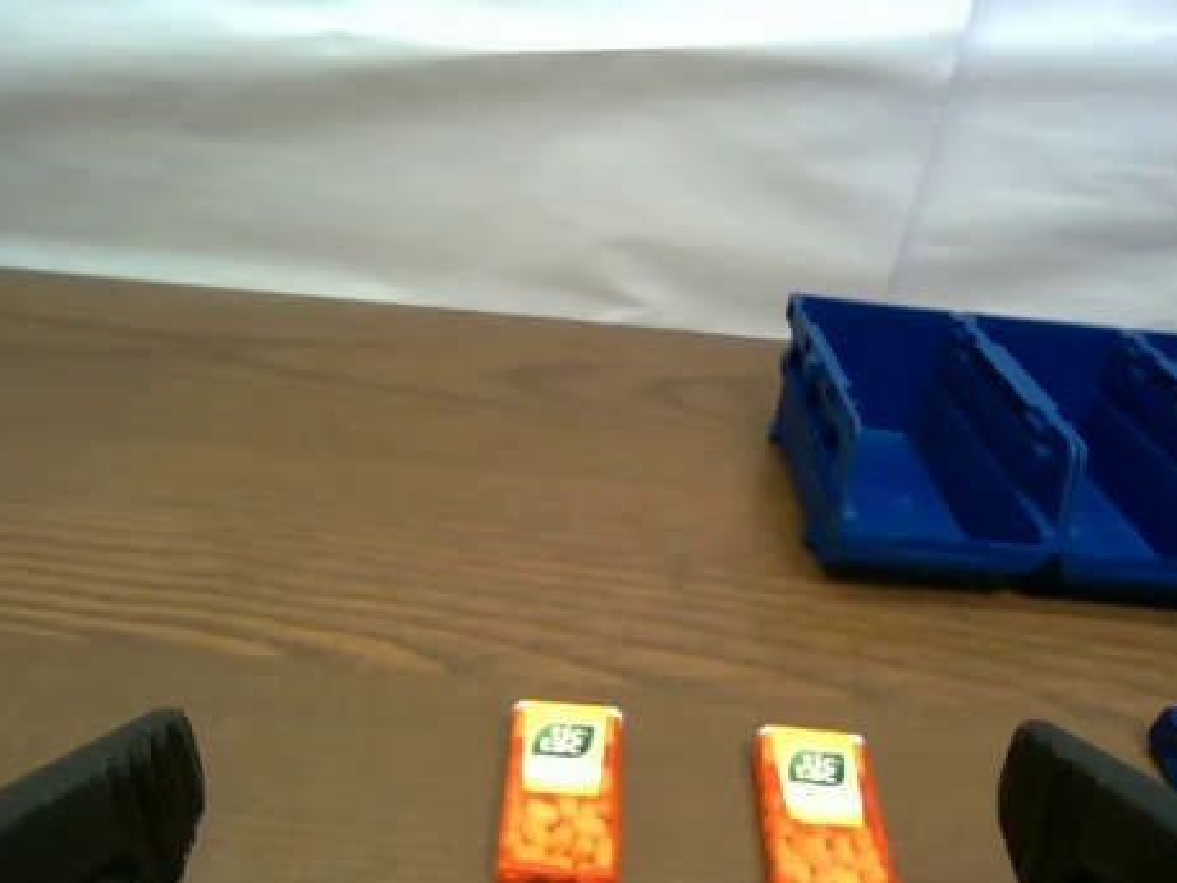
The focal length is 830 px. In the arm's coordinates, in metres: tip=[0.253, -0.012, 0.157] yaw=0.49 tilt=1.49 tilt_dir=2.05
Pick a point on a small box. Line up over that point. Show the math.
Small box: at (559, 815)
Spot straight below the gripper: below the picture
Gap right in the picture ≈ 0.002 m
Gap up in the picture ≈ 0.099 m
Picture right, in the arm's axes = (cos(yaw), sin(yaw)) = (cos(0.49), sin(0.49)) = (0.882, 0.471)
Picture up, in the arm's axes = (-sin(yaw), cos(yaw)) = (-0.471, 0.882)
Move = gap right * picture right + gap up * picture up = 0.002 * (0.882, 0.471) + 0.099 * (-0.471, 0.882) = (-0.045, 0.088) m
New position = tip + move = (0.253, -0.012) + (-0.045, 0.088) = (0.208, 0.076) m
Distance to move = sqrt((-0.045)^2 + 0.088^2) = 0.099 m
Lined up before the move (within 0.02 m)? 0.099 >= 0.02, so no
